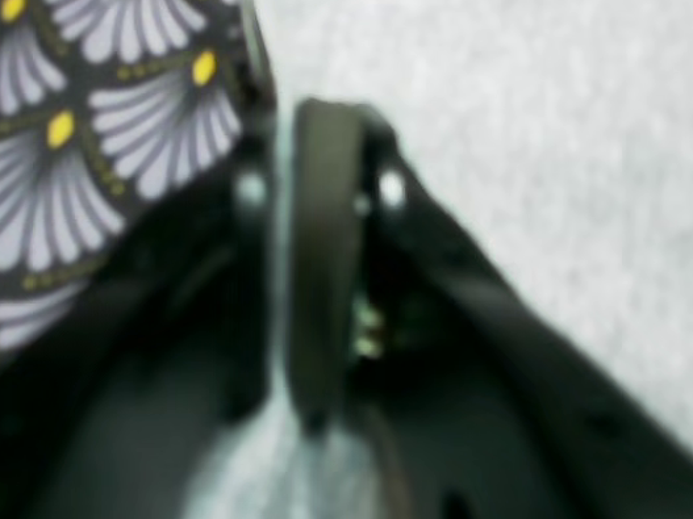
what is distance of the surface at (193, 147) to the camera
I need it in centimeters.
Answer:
12.3 cm
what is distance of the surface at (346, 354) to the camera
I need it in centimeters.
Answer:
10.5 cm
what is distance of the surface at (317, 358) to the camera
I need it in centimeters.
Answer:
10.5 cm
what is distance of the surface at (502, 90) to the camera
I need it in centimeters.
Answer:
12.3 cm
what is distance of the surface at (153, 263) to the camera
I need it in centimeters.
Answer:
8.2 cm
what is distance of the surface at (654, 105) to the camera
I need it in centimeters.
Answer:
12.1 cm
